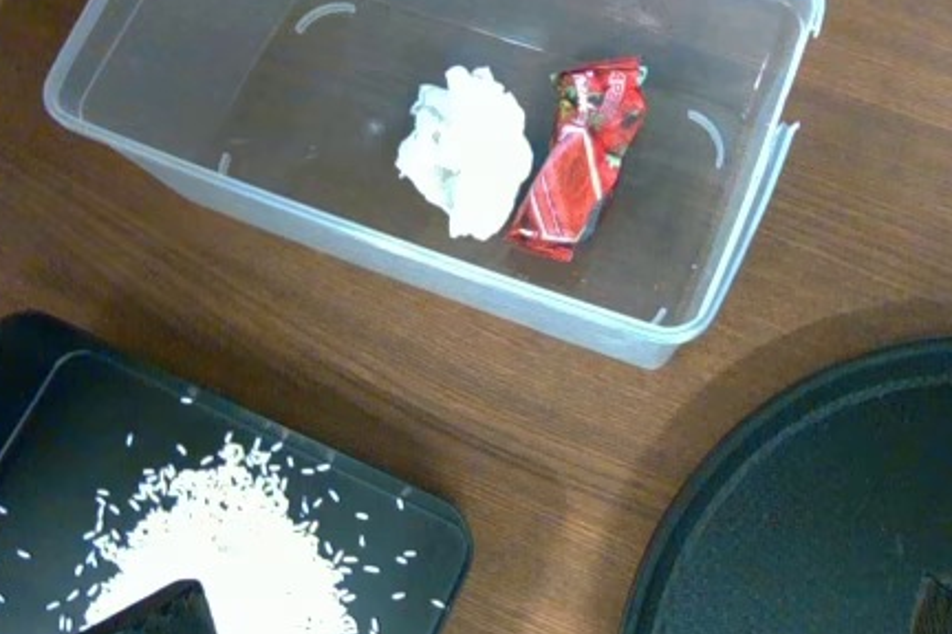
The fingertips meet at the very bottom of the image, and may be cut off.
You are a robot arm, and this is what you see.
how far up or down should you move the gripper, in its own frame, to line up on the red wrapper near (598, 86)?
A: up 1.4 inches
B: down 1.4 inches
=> A
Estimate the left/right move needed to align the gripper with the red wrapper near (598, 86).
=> right 0.7 inches
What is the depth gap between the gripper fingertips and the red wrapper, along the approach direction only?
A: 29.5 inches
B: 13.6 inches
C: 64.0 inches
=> B
